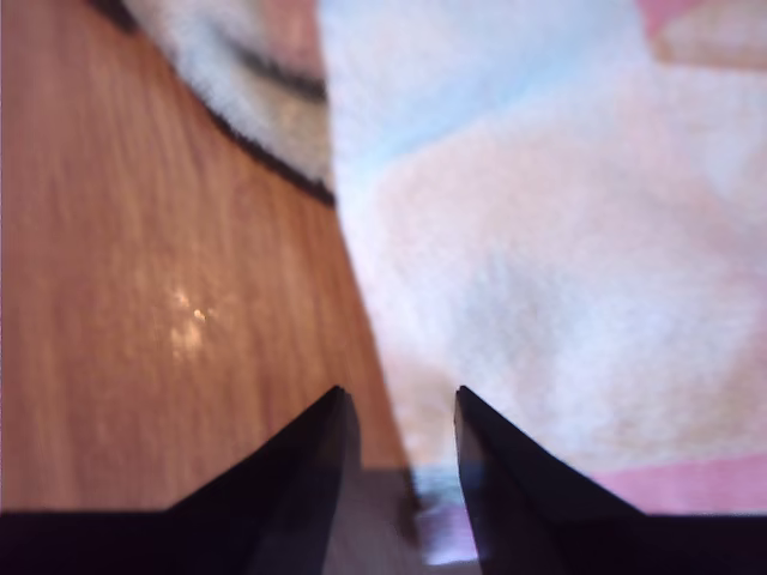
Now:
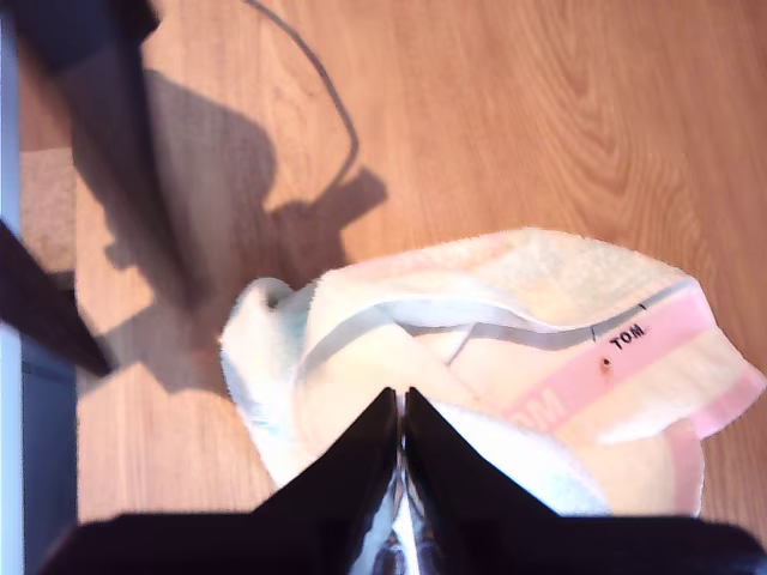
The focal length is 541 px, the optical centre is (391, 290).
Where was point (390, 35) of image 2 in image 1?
out of view
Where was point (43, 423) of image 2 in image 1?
out of view
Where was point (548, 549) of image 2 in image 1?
on the gripper
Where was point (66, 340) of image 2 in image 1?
moved
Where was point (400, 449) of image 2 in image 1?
on the gripper
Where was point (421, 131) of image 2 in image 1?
out of view
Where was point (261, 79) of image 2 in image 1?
out of view
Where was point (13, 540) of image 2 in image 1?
out of view
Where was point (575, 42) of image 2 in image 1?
out of view
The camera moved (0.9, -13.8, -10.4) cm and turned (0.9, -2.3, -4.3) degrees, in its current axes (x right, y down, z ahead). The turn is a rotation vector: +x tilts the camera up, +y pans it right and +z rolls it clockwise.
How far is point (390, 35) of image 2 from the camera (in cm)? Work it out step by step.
In image 1: out of view, so can't triangulate
Depth by eye ≈ 31.4 cm
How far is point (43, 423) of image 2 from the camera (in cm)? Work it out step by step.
In image 1: out of view, so can't triangulate
Depth by eye ≈ 25.2 cm
